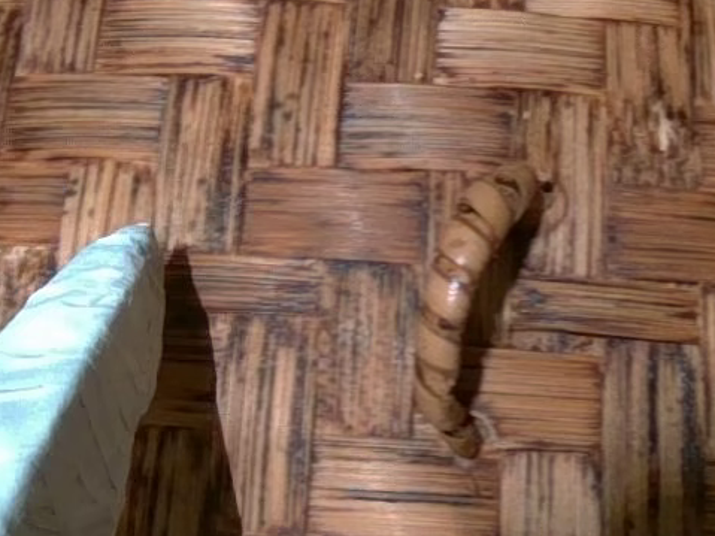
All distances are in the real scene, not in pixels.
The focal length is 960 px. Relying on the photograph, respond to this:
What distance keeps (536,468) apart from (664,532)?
0.02 meters

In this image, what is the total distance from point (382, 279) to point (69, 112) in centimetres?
5.6

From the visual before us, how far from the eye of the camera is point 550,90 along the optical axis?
0.14 meters

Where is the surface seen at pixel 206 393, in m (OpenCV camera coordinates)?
(-0.021, 0.018, 0.136)

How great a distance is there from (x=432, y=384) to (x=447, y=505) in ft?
0.05

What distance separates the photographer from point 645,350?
13.1 cm

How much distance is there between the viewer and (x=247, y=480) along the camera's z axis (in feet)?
0.43

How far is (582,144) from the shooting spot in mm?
140

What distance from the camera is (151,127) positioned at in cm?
14.9

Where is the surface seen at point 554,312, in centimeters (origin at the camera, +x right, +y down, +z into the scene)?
(2.8, 0.6, 13.3)

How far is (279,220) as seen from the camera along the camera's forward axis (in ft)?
0.47

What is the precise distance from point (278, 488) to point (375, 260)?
34 millimetres

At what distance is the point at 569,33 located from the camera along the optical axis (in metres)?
0.15

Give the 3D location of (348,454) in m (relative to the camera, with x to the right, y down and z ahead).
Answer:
(-0.001, 0.026, 0.131)

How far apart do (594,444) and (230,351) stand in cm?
5.2

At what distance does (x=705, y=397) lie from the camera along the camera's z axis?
12.8 centimetres

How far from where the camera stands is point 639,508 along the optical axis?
12.5 centimetres

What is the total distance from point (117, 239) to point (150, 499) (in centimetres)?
3.6
